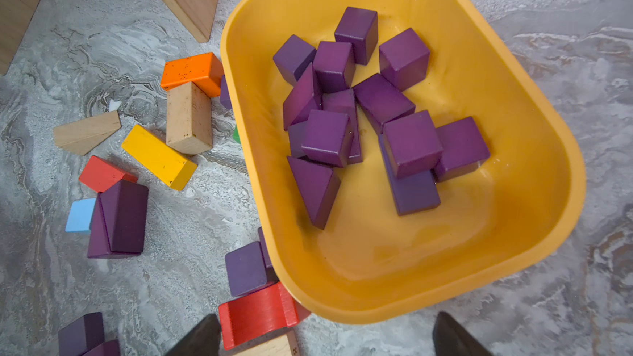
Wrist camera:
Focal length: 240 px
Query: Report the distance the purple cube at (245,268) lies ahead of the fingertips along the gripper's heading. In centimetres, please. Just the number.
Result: 7.2
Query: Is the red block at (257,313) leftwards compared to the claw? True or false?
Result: True.
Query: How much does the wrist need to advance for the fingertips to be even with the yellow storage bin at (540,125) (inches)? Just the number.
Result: 2.6
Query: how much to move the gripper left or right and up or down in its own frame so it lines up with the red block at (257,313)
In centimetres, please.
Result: 4.9 left / 7.0 down
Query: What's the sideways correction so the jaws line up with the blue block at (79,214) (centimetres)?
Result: 23.4 left
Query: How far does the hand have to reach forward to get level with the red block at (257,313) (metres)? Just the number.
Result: 0.060
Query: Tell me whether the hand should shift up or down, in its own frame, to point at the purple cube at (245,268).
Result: down
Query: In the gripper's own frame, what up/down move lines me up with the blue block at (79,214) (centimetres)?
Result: 3.7 down
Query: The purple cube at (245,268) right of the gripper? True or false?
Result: False.
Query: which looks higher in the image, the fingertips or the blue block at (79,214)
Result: The blue block at (79,214).
